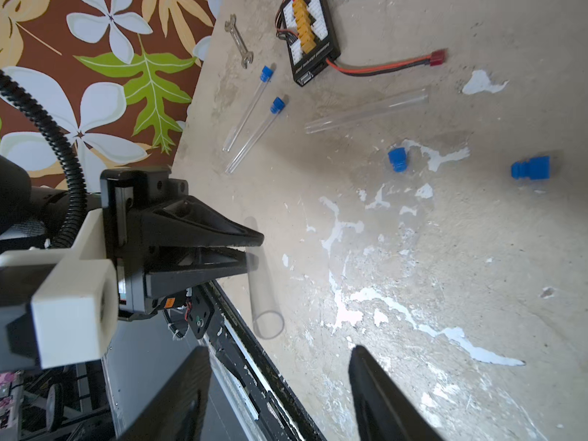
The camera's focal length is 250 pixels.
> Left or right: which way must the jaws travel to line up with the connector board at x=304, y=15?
right
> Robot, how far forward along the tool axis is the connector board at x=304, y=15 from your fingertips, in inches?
roughly 14.3 inches
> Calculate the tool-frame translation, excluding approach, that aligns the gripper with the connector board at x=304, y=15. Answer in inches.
right: 1.4 inches, up: 6.7 inches
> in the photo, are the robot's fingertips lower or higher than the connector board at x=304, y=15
lower
